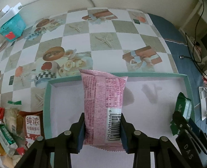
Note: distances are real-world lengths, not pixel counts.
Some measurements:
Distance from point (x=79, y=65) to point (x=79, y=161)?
Around 17.4 cm, point to point.
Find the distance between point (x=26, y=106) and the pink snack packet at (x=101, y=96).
They're about 16.0 cm apart.
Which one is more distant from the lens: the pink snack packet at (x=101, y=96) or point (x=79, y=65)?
point (x=79, y=65)
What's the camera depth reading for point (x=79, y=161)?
Depth: 11.4 cm.
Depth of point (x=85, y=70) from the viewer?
Its depth is about 11.1 cm.
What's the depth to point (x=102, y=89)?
It's 9.7 cm away.
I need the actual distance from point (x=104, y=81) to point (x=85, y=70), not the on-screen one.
Somewhere around 2.8 cm.
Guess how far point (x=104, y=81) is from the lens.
I'd say 10.1 cm.
